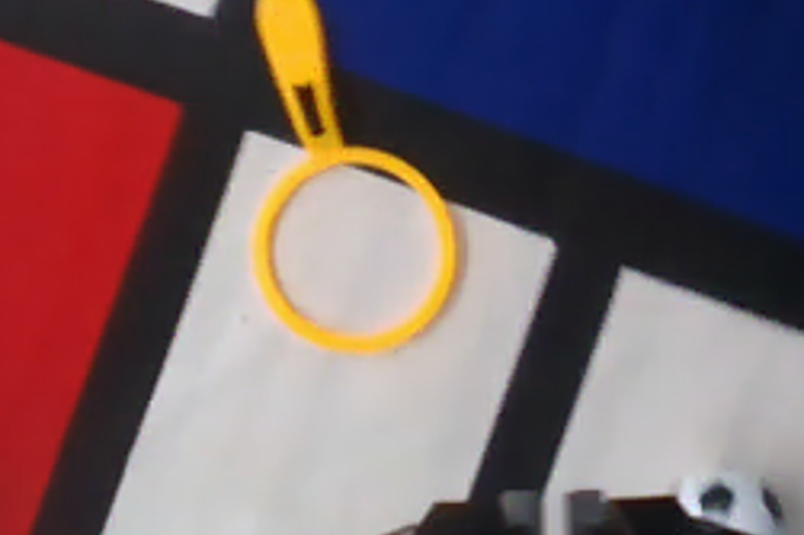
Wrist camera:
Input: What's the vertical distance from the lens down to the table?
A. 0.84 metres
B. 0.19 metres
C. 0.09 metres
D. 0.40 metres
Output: D
